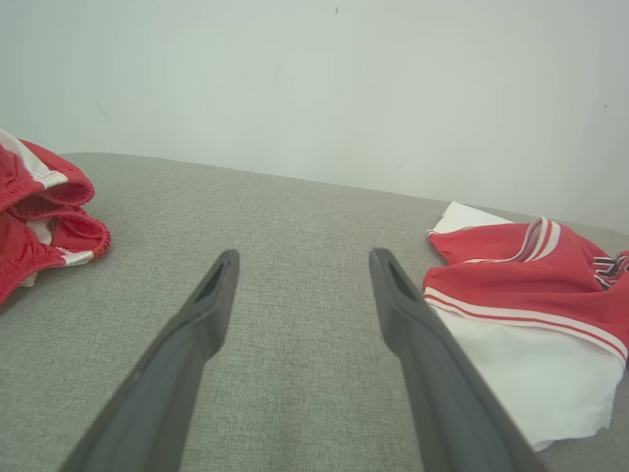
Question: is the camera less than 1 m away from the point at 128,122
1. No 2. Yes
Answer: 2

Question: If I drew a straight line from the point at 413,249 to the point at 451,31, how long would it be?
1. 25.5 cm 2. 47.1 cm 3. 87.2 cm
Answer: 2

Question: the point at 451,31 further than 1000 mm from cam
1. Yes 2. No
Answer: 2

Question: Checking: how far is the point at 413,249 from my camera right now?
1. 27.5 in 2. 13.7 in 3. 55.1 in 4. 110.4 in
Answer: 2

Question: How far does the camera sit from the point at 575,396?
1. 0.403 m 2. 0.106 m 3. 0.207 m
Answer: 3

